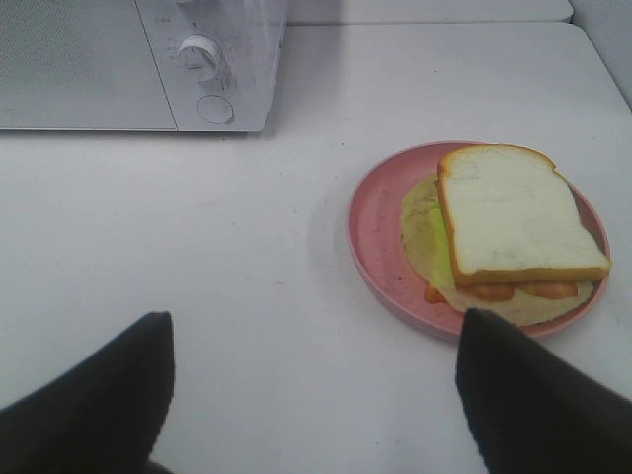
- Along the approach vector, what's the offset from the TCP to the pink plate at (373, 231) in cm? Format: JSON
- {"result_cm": 31}
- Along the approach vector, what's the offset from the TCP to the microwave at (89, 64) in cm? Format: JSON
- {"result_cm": 40}
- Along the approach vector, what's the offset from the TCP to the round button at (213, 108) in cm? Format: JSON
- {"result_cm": 41}
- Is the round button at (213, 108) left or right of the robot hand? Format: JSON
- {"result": "left"}
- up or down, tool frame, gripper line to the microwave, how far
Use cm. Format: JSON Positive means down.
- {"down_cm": -4}
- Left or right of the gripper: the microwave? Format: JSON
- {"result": "left"}
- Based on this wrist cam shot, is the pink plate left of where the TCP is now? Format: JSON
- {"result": false}
